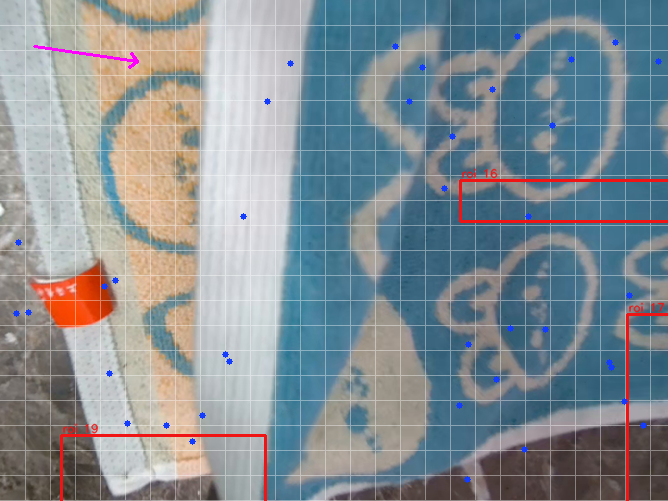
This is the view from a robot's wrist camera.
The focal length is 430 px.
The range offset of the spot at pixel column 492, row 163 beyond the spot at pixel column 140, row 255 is 2.0cm.
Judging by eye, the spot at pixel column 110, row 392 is 13.0cm from the camera.
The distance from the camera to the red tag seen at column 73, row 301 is 11.5cm.
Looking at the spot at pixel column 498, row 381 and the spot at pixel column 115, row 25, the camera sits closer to the spot at pixel column 115, row 25.
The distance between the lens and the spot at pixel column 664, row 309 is 18.1cm.
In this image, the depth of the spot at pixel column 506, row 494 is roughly 19.9cm.
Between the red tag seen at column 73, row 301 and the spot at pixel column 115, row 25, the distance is 7.5cm.
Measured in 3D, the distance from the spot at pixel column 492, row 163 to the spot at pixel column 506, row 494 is 13.3cm.
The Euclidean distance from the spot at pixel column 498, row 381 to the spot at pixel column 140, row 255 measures 12.6cm.
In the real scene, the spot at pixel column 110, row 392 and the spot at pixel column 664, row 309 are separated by 19.4cm, point to point.
